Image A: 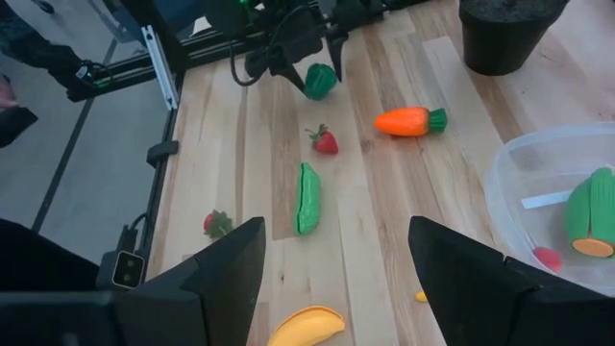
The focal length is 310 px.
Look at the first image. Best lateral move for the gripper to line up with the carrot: right.
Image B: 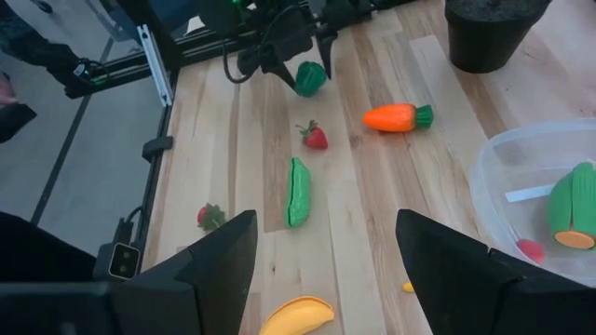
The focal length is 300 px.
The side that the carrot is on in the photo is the right.
